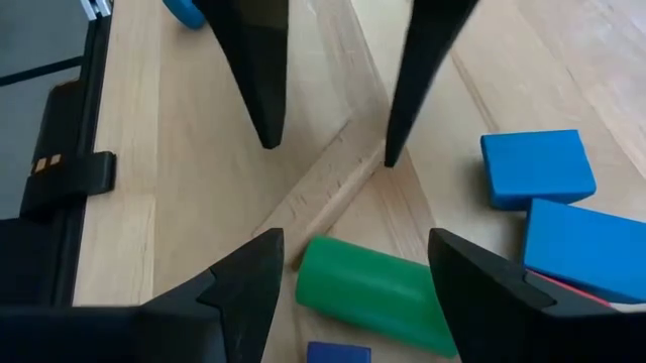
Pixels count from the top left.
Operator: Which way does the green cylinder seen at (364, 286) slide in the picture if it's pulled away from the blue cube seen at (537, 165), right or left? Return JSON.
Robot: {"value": "left"}
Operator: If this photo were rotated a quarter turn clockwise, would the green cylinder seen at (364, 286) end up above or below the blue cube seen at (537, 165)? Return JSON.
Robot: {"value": "above"}
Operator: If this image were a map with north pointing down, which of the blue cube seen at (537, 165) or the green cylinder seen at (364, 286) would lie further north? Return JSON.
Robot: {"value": "the green cylinder"}
